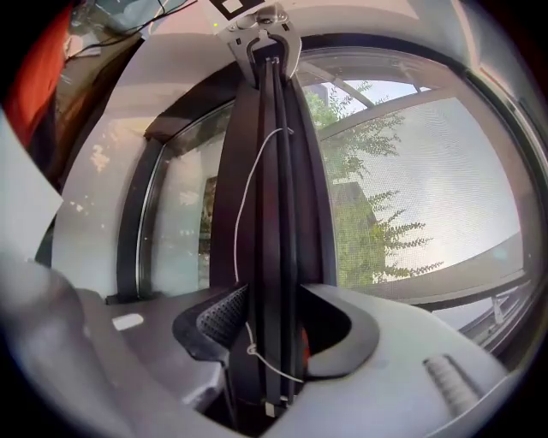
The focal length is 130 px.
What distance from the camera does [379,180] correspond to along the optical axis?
0.346 meters

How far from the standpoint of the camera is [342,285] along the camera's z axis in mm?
373

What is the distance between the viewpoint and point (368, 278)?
333mm

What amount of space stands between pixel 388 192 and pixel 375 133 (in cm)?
23.2

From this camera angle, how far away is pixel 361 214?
376 mm

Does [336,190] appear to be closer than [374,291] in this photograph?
No

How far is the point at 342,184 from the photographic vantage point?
1.398 feet

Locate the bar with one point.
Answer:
(271, 213)

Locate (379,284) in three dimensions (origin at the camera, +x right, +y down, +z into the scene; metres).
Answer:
(0.329, 0.203, 0.309)

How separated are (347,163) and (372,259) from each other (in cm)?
34.4

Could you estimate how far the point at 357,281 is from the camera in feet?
1.151

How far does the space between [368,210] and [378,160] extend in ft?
0.593

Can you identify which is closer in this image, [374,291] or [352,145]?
[374,291]

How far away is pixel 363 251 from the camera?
14.07 inches

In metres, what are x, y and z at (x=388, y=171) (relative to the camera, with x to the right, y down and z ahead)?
(0.372, -0.155, 0.325)

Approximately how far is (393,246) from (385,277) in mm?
98

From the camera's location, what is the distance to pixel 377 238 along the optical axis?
339 millimetres

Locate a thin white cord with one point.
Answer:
(242,206)
